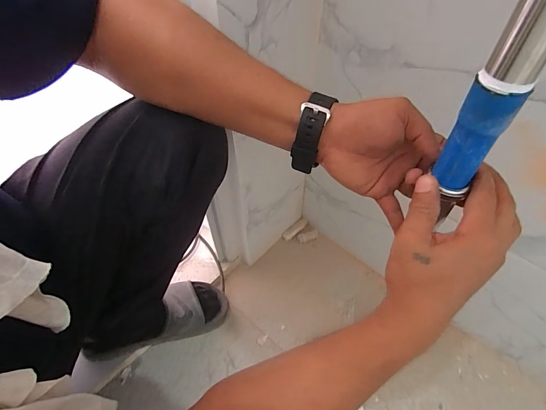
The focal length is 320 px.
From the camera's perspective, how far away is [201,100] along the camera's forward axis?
31.5 cm

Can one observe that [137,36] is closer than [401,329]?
No

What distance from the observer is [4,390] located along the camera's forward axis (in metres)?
0.206

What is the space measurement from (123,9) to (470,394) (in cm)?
75.8

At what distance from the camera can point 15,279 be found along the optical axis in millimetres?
260

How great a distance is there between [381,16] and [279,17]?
5.05 inches

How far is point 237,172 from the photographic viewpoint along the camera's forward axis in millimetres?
511

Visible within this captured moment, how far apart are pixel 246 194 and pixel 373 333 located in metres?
0.361

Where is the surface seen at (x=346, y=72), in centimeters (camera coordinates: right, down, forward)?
(11.3, -19.6, 48.9)

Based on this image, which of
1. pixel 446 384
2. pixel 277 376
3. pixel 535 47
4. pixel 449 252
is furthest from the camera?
pixel 446 384

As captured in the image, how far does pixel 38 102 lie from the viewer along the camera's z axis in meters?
0.499

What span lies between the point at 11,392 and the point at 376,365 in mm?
253

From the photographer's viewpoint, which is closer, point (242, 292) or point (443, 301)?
point (443, 301)

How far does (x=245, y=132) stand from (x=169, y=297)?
1.353 ft

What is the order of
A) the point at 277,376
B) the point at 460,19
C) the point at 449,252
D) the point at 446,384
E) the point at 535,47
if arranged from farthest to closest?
1. the point at 446,384
2. the point at 460,19
3. the point at 277,376
4. the point at 449,252
5. the point at 535,47

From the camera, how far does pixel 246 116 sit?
1.030ft

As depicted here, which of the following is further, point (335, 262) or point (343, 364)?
point (335, 262)

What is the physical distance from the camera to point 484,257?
225 mm

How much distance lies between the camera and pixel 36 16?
10.28 inches

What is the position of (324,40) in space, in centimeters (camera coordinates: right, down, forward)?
(7.9, -24.4, 49.5)

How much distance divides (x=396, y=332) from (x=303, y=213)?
0.558 m

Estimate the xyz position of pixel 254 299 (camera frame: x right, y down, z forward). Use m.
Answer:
(-0.039, 0.209, 0.679)

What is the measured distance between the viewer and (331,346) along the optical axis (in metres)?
0.266
